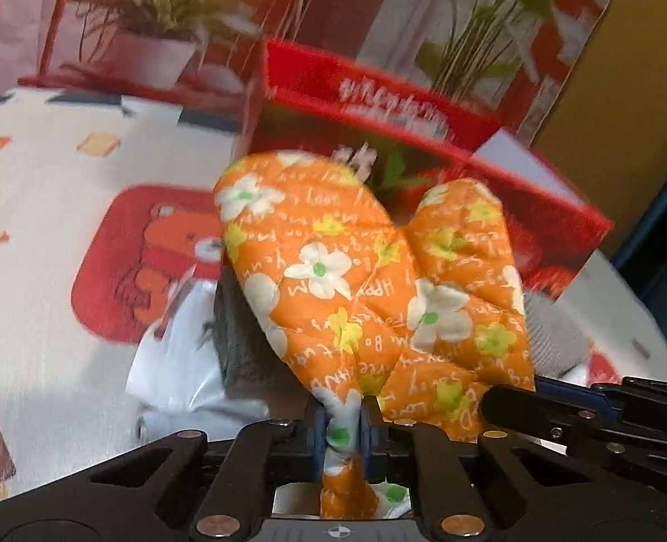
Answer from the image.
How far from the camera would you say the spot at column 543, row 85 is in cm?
approximately 63.6 cm
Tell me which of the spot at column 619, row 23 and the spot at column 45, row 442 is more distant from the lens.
the spot at column 619, row 23
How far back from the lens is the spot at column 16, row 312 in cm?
approximately 18.0 cm
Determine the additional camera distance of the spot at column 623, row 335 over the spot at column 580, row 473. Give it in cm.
approximately 35.8 cm
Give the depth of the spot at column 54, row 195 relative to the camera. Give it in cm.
approximately 26.4 cm
